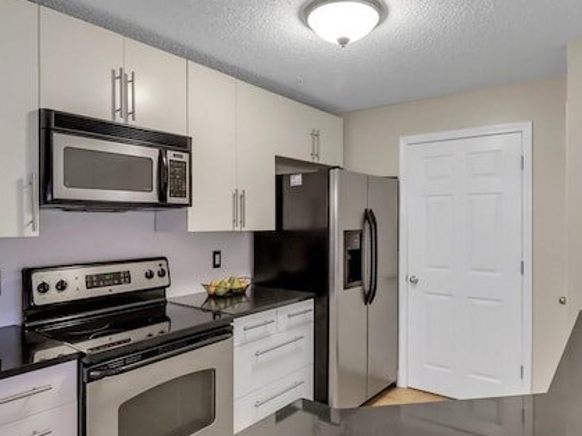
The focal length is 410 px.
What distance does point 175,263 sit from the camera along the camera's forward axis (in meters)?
2.73

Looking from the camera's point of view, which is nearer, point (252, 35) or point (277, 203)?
point (252, 35)

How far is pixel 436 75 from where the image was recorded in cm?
268

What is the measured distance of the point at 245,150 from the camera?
2.72 m

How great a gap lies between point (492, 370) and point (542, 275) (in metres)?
0.78

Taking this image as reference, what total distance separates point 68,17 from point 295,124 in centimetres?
160

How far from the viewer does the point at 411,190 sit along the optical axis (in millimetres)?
3293

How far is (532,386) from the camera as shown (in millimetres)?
2736

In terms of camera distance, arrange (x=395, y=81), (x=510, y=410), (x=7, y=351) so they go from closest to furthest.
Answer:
(x=510, y=410) < (x=7, y=351) < (x=395, y=81)

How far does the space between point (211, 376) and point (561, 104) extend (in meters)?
2.77

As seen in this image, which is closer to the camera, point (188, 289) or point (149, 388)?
point (149, 388)

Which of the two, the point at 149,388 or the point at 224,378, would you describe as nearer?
the point at 149,388

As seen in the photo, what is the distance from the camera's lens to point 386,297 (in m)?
3.22

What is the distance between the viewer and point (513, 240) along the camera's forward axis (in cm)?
283

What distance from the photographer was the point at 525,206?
278cm

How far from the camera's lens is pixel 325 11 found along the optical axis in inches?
69.3

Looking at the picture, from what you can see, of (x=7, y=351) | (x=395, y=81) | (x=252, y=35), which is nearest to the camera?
(x=7, y=351)

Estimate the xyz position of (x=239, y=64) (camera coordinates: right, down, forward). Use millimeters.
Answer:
(-310, -948, 2604)

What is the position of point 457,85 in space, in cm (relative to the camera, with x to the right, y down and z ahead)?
(119, -94, 289)

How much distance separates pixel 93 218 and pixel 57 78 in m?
0.77

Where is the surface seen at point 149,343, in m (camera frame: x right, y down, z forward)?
(-0.61, 0.55, 1.84)

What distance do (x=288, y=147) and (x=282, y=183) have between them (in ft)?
0.89

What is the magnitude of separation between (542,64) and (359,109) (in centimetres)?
146
